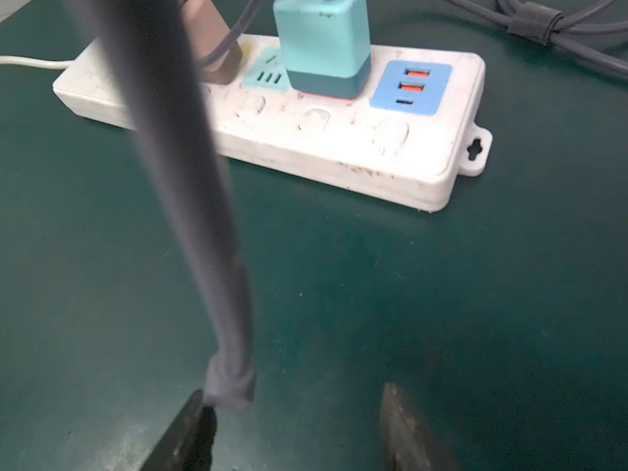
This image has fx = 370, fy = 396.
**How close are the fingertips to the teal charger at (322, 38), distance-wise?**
151 millimeters

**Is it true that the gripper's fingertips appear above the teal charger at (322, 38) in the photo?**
no

